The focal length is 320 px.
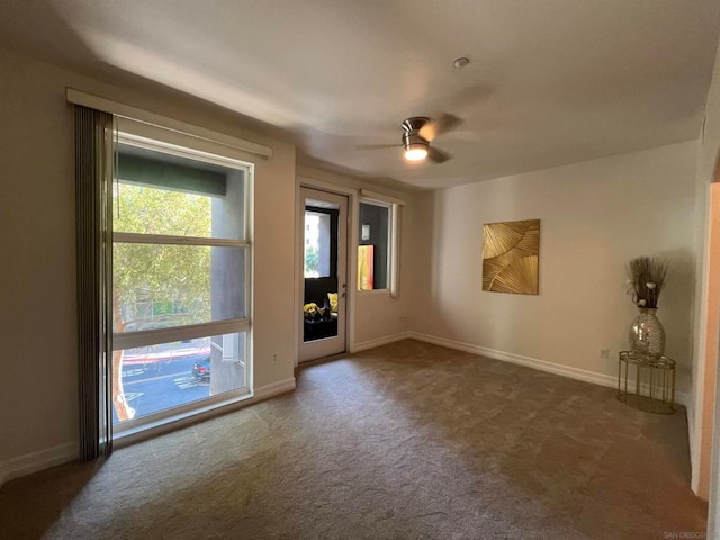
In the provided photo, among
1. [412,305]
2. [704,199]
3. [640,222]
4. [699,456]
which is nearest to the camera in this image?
[699,456]

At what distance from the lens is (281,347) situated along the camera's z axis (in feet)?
10.7

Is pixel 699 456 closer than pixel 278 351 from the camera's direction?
Yes

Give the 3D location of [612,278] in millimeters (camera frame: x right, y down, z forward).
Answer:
(2747, 92, 3471)

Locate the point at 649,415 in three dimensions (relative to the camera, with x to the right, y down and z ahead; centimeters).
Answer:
(255, 128, 281)

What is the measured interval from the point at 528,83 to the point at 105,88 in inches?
111

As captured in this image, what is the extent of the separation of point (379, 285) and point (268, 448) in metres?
3.25

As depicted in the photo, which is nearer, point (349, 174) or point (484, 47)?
point (484, 47)

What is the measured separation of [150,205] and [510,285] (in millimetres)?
4114

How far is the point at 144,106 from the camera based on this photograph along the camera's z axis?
233 centimetres

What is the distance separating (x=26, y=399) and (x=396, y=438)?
243cm

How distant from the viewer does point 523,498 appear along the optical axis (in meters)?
1.83

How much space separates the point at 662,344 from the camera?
115 inches

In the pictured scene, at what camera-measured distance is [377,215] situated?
5.16m

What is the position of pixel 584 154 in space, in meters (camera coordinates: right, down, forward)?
(2.40, -1.23, 3.41)

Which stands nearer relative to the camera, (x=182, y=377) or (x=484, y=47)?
(x=484, y=47)

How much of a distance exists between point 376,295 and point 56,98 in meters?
3.99

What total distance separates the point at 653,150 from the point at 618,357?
2.17 metres

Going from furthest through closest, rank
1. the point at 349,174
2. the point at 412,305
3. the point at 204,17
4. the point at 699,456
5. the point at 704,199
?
the point at 412,305 → the point at 349,174 → the point at 704,199 → the point at 699,456 → the point at 204,17

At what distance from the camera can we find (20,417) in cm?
196

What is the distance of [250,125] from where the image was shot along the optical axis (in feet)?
9.18

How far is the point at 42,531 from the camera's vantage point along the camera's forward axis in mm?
1562

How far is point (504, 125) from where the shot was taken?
2.67 meters
